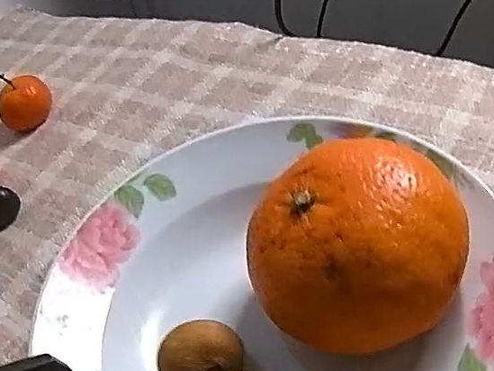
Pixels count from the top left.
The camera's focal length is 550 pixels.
how wide would u say the large orange seen at [359, 234] is
Options: 5 cm | 3 cm | 7 cm
=> 7 cm
Tell me the distance between the white floral plate seen at [154, 258] and the small brown fruit seen at [204, 348].
Options: 3 cm | 6 cm
=> 6 cm
